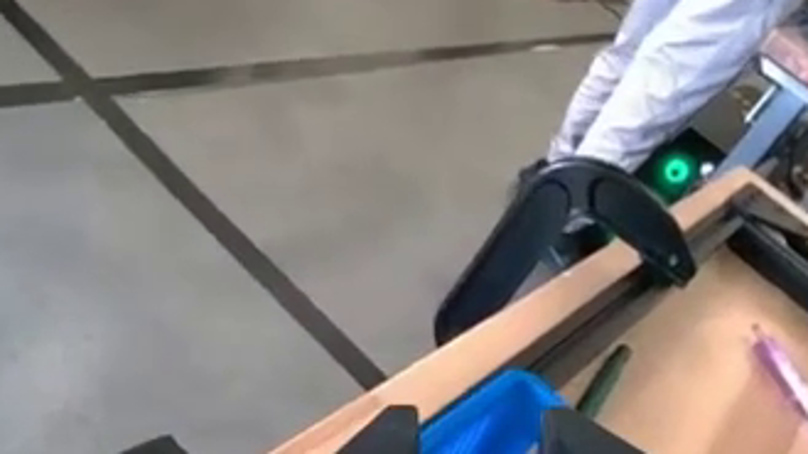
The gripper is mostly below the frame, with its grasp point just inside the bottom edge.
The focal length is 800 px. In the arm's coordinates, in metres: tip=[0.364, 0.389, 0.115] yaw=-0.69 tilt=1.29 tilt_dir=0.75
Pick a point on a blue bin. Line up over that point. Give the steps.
Blue bin: at (492, 445)
Where the gripper would land: below the image
Error right in the image ≈ 0.054 m
Error up in the image ≈ 0.098 m
Image right, in the arm's axes = (cos(yaw), sin(yaw)) = (cos(-0.69), sin(-0.69)) = (0.771, -0.637)
Image up, in the arm's axes = (-sin(yaw), cos(yaw)) = (0.637, 0.771)
Move = error right * image right + error up * image up = 0.054 * (0.771, -0.637) + 0.098 * (0.637, 0.771) = (0.104, 0.041) m
Target = tip + move = (0.364, 0.389) + (0.104, 0.041) = (0.468, 0.430) m
Distance to move = sqrt(0.104^2 + 0.041^2) = 0.112 m
Already lined up (within 0.02 m)? 0.112 >= 0.02, so no
